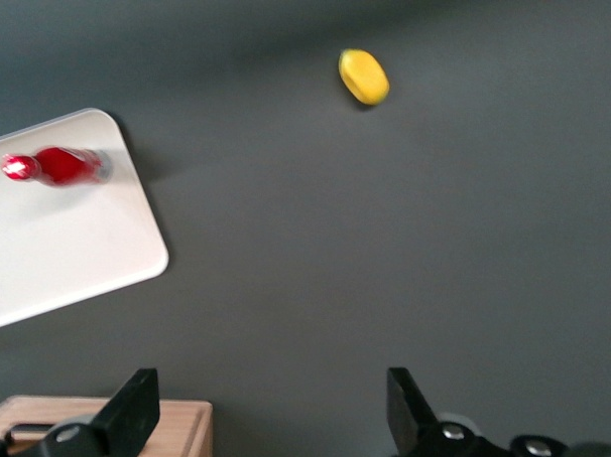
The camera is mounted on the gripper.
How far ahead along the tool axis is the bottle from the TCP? 301 millimeters.
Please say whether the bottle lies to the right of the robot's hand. No.
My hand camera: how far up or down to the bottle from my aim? Up: 102 millimeters.
